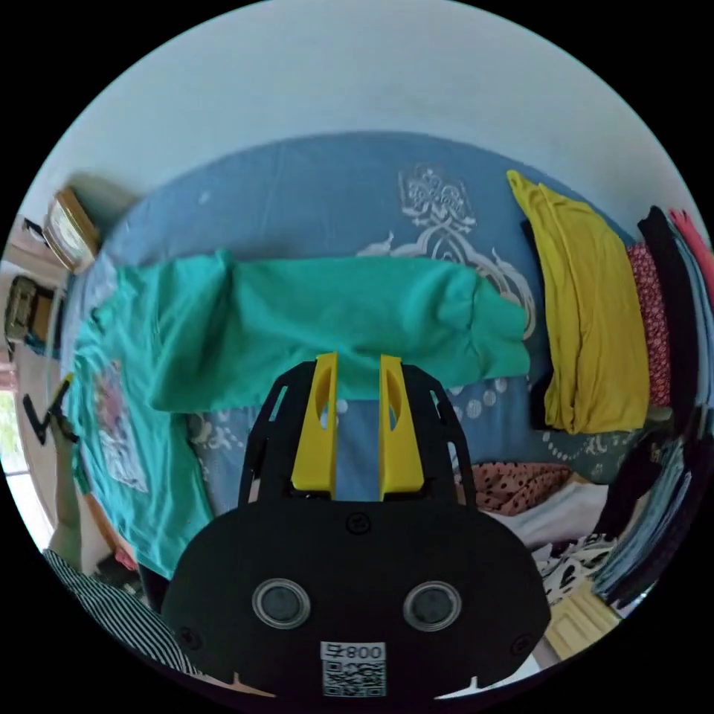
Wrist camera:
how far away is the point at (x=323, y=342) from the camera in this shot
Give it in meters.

0.216

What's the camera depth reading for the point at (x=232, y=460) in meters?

0.227

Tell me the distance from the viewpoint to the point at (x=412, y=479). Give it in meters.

0.060

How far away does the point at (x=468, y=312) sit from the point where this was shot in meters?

0.209

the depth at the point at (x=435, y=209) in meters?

0.232

